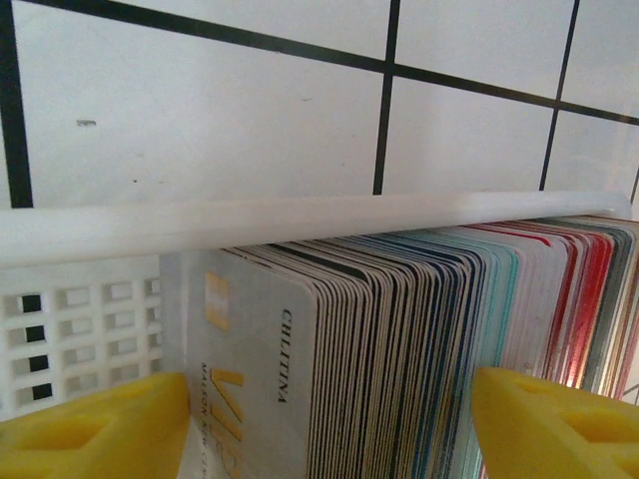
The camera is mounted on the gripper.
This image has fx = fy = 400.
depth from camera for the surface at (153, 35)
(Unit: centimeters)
I'd say 9.2 cm.
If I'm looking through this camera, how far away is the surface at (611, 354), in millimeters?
It's about 132 mm away.
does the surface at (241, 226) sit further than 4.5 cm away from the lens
yes
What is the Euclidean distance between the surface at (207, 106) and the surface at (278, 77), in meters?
The distance is about 0.022 m.
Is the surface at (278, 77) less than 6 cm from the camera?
no
